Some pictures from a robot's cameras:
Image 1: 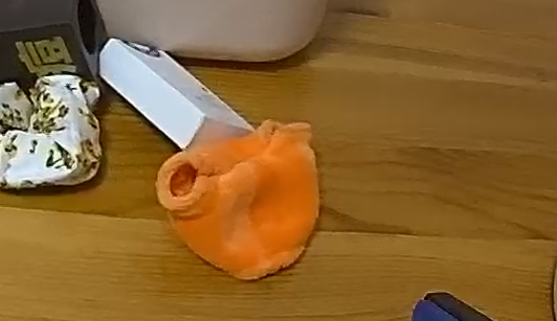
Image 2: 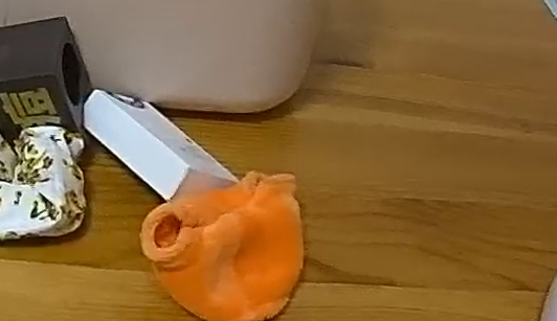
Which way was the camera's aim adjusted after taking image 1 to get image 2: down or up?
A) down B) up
B) up
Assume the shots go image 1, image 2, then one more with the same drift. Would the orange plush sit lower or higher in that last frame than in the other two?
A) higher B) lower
B) lower
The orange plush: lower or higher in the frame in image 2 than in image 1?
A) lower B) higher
A) lower
